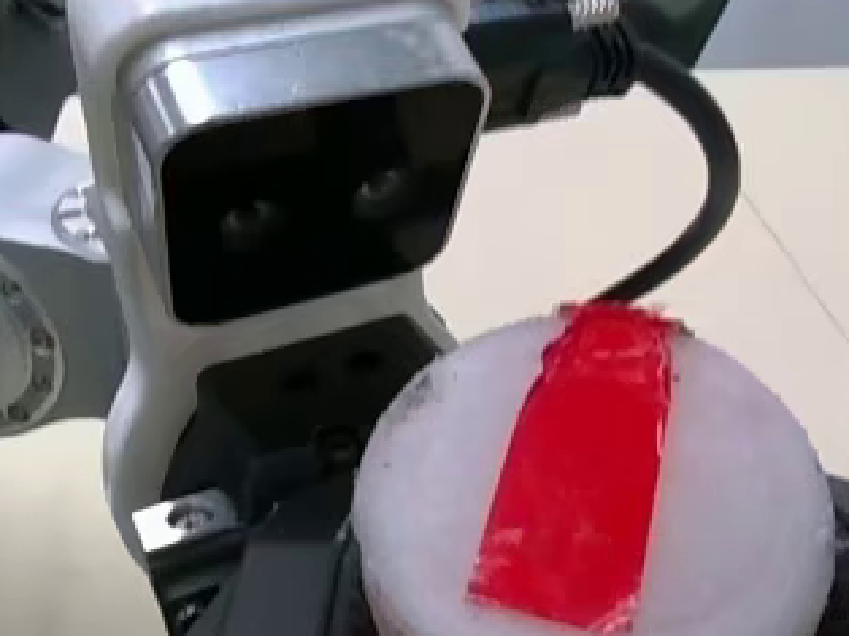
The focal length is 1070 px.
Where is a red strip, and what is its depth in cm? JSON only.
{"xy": [577, 485], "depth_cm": 7.9}
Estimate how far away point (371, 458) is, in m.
0.085
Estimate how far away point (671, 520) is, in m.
0.076
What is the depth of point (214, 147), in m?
0.114
